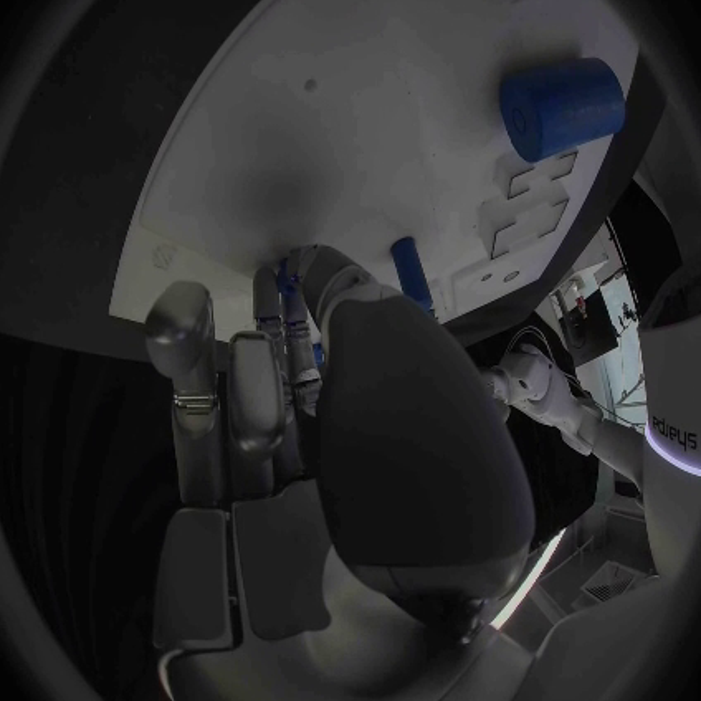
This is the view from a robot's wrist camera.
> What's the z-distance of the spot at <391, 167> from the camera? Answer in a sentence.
The spot at <391, 167> lies at roughly 8.4 cm from the camera.
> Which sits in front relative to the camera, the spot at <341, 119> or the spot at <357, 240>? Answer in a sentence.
Between the spot at <341, 119> and the spot at <357, 240>, the one more in the foreground is the spot at <341, 119>.
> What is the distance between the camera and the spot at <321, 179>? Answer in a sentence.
Measured from the camera, the spot at <321, 179> is 8.1 cm away.
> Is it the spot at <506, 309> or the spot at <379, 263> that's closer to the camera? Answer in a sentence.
In the comparison between the spot at <506, 309> and the spot at <379, 263>, the closer to the camera is the spot at <379, 263>.
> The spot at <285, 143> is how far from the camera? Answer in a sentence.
In this image, the depth of the spot at <285, 143> is roughly 6.3 cm.
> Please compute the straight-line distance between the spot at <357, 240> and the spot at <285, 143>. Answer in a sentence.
Between the spot at <357, 240> and the spot at <285, 143>, the distance is 6.3 cm.
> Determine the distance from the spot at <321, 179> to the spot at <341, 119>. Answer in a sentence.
Taking depth into account, the spot at <321, 179> and the spot at <341, 119> are 2.3 cm apart.
